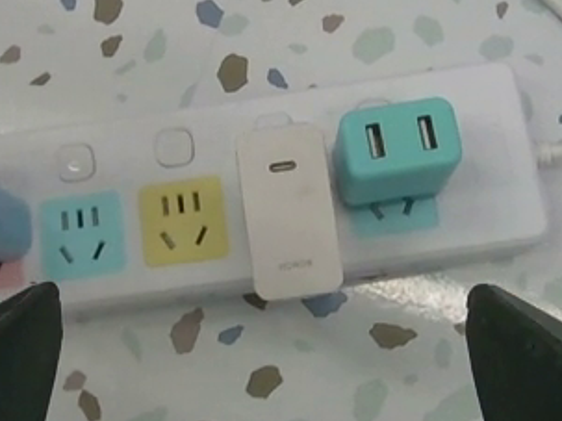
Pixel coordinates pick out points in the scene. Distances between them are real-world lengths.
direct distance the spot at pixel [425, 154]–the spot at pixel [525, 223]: 0.066 meters
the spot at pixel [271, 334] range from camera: 0.311 meters
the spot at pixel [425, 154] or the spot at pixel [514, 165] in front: the spot at pixel [425, 154]
